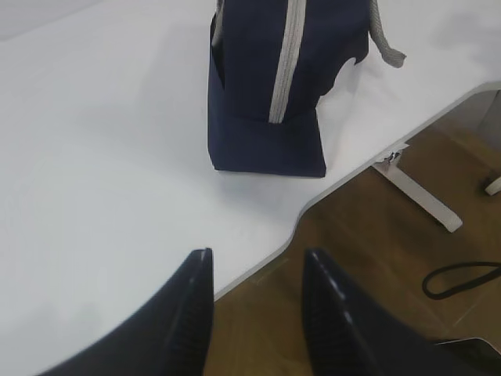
Vertical fingertip aim correction toward the bag at (279,51) (wrist cam) - up
L/R offset from the jaws to the bag at (279,51) - right 21 mm
the bag at (279,51) offset from the jaw tips along pointing direction - 247 mm
